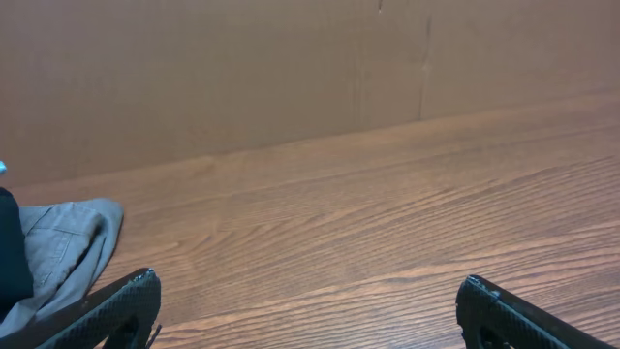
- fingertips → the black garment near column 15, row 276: 0.308 m
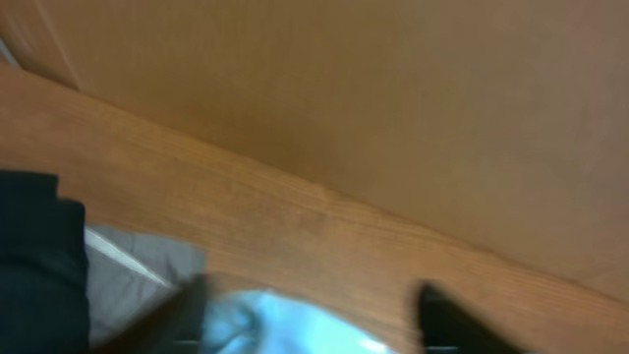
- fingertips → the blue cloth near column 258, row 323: 0.287 m
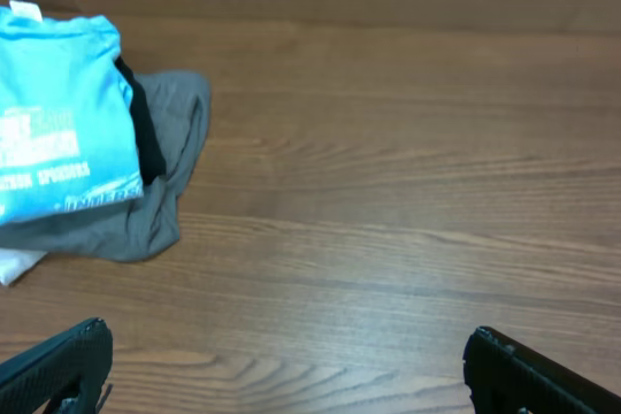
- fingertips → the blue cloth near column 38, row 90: 0.396 m
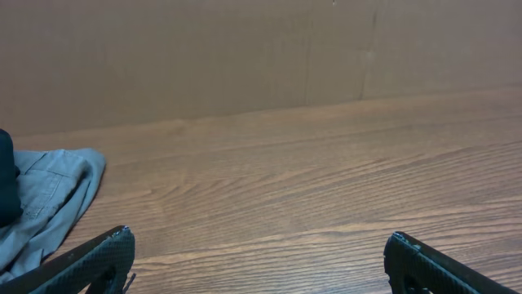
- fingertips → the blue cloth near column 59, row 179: 0.359 m
